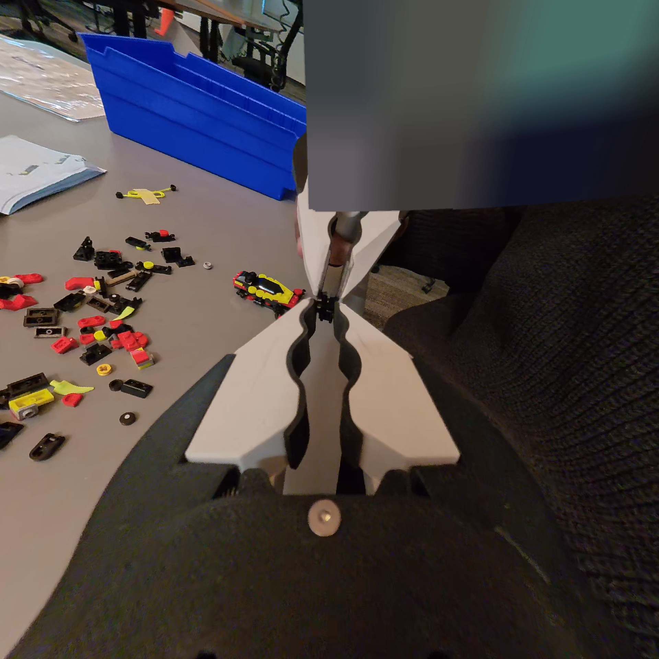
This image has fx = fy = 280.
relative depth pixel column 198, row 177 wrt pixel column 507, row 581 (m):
0.371
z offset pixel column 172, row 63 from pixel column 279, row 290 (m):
0.213
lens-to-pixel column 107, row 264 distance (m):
0.244
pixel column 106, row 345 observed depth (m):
0.203
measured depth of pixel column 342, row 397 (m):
0.243
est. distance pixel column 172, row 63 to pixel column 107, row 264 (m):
0.485
